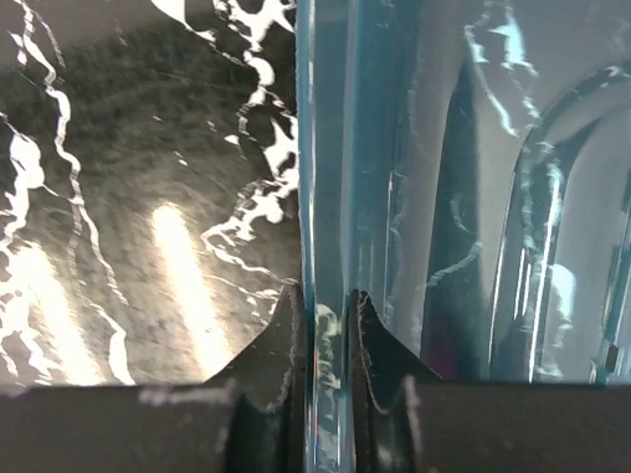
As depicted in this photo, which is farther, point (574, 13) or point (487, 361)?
point (487, 361)

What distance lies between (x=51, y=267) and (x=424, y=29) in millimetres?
180

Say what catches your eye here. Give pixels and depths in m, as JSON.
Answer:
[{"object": "bin", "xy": [455, 119], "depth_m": 0.181}]

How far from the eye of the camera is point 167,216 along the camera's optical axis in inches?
7.94

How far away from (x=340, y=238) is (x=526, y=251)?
0.250 ft

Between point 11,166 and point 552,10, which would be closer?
point 552,10

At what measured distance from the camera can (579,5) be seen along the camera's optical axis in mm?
164

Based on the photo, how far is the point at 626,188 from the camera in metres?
0.184

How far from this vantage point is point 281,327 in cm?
10.9

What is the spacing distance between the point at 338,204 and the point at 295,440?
13.1 cm

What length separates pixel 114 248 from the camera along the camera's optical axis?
0.682 ft

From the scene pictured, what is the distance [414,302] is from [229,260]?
8.1cm

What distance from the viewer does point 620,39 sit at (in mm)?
167

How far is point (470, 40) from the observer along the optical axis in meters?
0.171

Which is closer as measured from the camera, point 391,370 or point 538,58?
point 391,370

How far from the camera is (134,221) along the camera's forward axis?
0.203 meters

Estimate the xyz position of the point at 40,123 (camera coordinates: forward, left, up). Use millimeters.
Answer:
(193, 107, 44)

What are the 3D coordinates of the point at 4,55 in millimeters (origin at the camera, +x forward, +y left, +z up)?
(186, 117, 68)
